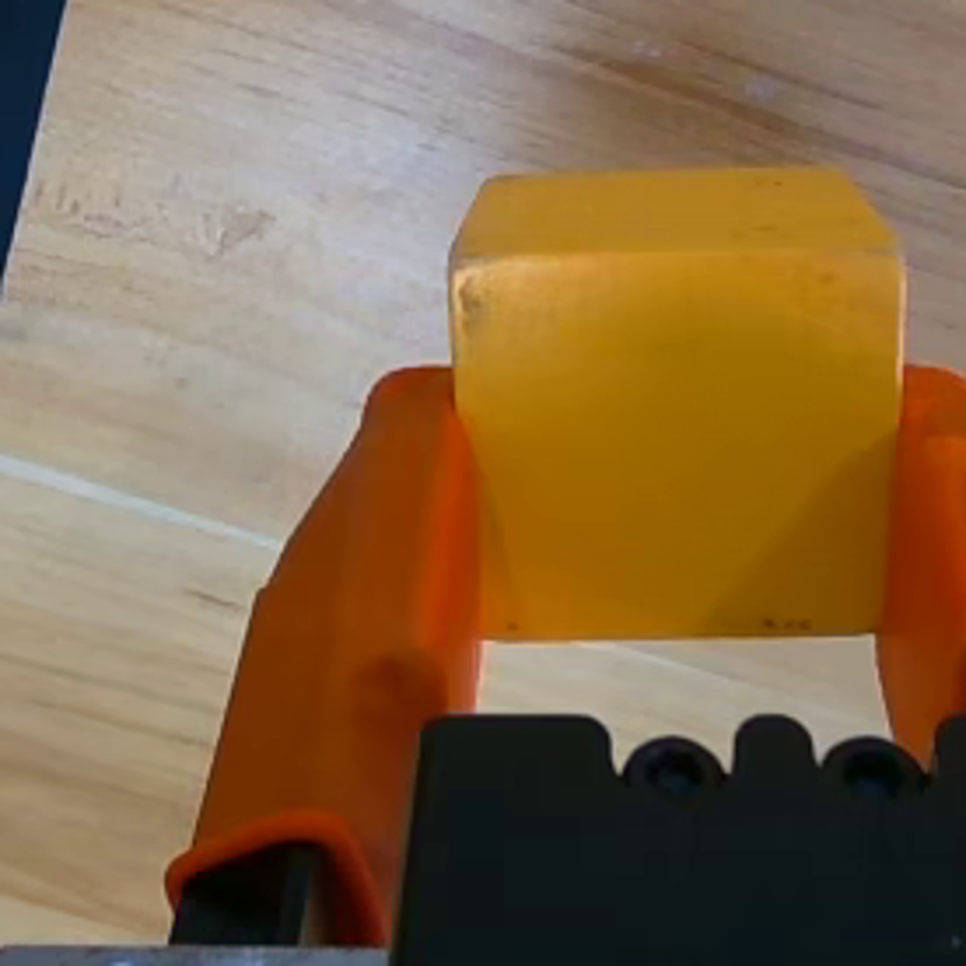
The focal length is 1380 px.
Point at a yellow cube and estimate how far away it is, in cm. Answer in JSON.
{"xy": [673, 337], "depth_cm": 12.5}
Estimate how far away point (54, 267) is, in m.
0.222
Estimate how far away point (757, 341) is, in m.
0.125
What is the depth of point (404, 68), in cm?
21.1
